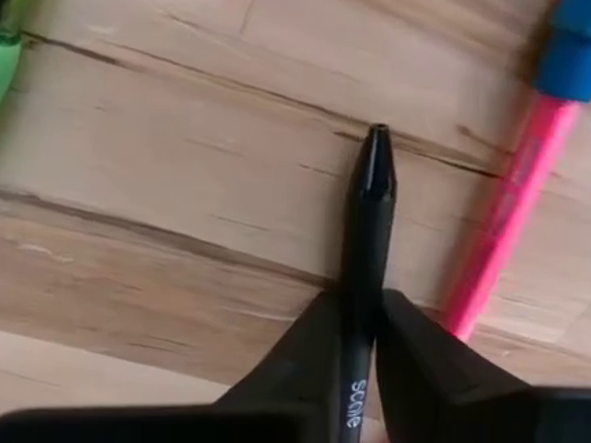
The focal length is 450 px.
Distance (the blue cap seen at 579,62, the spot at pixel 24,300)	12.6 cm
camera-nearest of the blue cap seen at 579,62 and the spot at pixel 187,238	the blue cap seen at 579,62
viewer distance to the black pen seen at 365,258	9.2 cm
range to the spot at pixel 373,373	11.3 cm
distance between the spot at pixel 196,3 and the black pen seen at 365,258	5.7 cm
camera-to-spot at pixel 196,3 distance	7.6 cm
